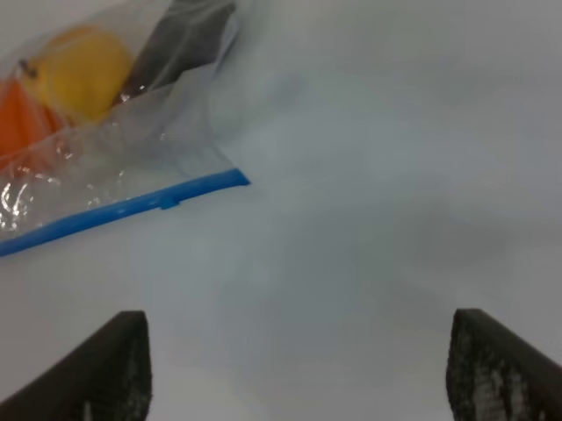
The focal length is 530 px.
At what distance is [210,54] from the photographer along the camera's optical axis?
330 mm

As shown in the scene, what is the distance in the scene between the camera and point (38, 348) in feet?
1.30

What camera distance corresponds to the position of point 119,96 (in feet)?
1.15

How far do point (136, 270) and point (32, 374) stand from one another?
0.380 feet

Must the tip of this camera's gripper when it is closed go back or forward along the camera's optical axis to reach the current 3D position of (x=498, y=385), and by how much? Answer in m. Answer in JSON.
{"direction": "back", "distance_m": 0.025}

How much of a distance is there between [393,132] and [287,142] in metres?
0.07

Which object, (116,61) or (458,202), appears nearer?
(458,202)

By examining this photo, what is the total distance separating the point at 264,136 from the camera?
1.106 ft

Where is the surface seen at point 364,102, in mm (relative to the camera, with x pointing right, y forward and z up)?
(47, 306, 62)

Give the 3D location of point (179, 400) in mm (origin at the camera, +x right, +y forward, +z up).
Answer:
(-63, 329, -115)

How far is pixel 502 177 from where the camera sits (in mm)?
263

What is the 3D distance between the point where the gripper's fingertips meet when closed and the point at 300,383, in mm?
185

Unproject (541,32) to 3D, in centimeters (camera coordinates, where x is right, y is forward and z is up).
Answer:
(12.8, 26.9, 8.9)

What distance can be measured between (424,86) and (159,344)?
22.5 cm

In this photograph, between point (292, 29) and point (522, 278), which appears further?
point (292, 29)

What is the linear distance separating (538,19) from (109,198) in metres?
0.29

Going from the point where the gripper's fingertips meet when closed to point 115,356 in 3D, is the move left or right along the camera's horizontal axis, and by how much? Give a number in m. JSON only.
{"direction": "left", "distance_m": 0.033}

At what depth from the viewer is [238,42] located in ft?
1.15

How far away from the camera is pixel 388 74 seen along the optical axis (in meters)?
0.30

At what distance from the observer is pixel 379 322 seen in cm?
27.8

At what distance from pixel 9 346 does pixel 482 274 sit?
0.35 m

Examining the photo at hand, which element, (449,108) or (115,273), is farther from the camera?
(115,273)

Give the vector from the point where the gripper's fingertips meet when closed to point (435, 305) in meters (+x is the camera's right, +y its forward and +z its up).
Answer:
(0.073, 0.146, -0.017)

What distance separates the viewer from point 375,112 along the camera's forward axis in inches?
11.88

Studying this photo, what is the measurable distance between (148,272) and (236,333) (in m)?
0.08
